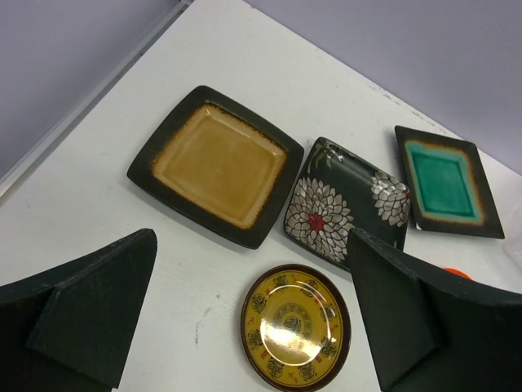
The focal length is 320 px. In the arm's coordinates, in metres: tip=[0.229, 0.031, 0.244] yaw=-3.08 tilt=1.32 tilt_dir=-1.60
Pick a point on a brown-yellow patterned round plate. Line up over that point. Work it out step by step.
Brown-yellow patterned round plate: at (296, 330)
Spot straight below the gripper: (188, 298)
Error right in the picture ≈ 0.136 m
Error up in the picture ≈ -0.033 m
Picture right, in the arm's axes = (cos(yaw), sin(yaw)) = (cos(-3.08), sin(-3.08)) = (-0.998, -0.062)
Picture up, in the arm's axes = (-sin(yaw), cos(yaw)) = (0.062, -0.998)
Move = error right · picture right + error up · picture up = 0.136 · (-0.998, -0.062) + (-0.033) · (0.062, -0.998) = (-0.138, 0.025) m
New position = tip + move = (0.229, 0.031) + (-0.138, 0.025) = (0.091, 0.056) m
Distance to move = √((-0.138)² + 0.025²) = 0.140 m
Lined up to begin with (within 0.02 m)? 0.140 ≥ 0.02, so no
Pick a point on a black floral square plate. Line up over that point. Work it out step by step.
Black floral square plate: at (341, 192)
Spot straight below the gripper: (188, 298)
Error right in the picture ≈ 0.220 m
Error up in the picture ≈ 0.167 m
Picture right, in the arm's axes = (cos(yaw), sin(yaw)) = (cos(-3.08), sin(-3.08)) = (-0.998, -0.062)
Picture up, in the arm's axes = (-sin(yaw), cos(yaw)) = (0.062, -0.998)
Move = error right · picture right + error up · picture up = 0.220 · (-0.998, -0.062) + 0.167 · (0.062, -0.998) = (-0.209, -0.180) m
New position = tip + move = (0.229, 0.031) + (-0.209, -0.180) = (0.020, -0.149) m
Distance to move = √((-0.209)² + (-0.180)²) = 0.276 m
Lined up to begin with (within 0.02 m)? 0.276 ≥ 0.02, so no
